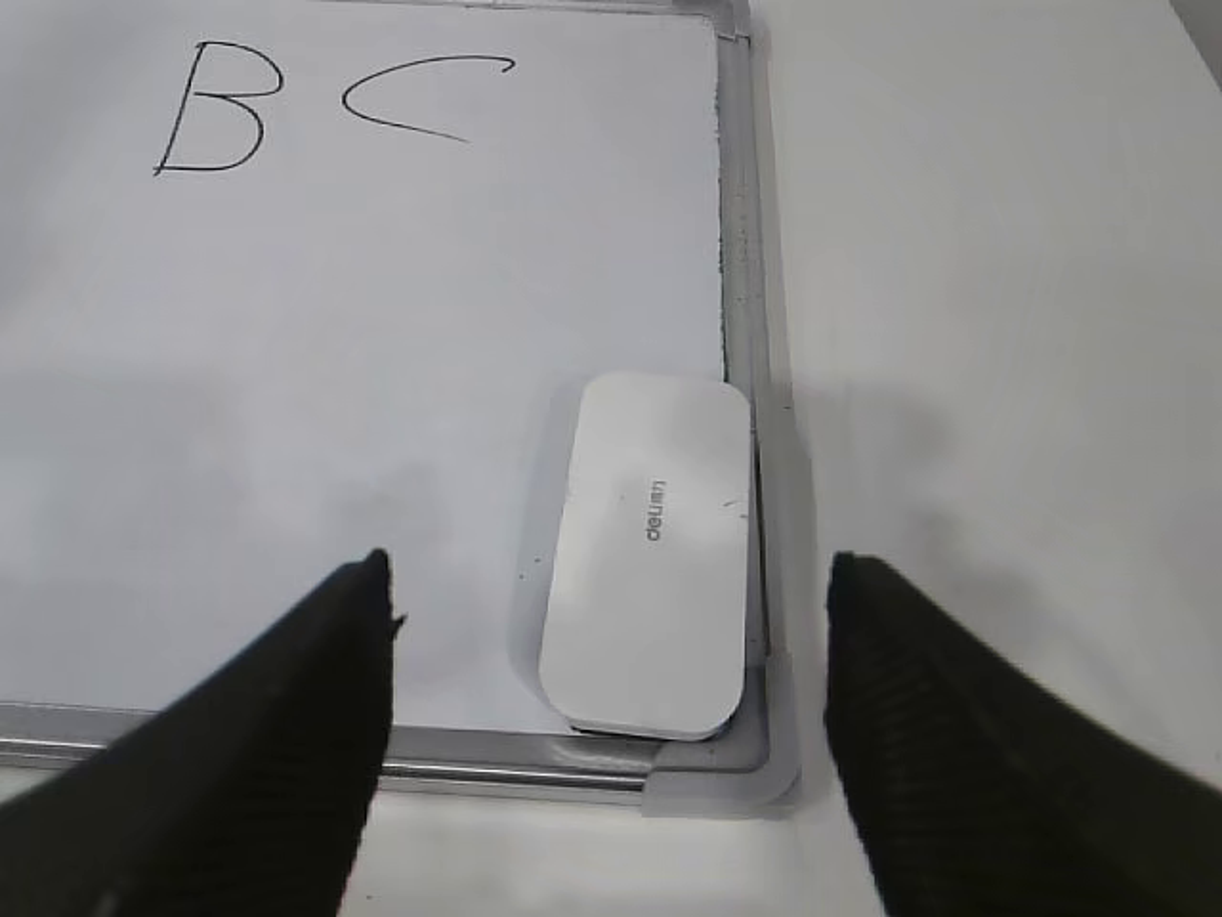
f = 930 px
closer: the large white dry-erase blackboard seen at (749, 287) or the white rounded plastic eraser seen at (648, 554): The white rounded plastic eraser
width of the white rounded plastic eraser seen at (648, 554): 6.0 centimetres
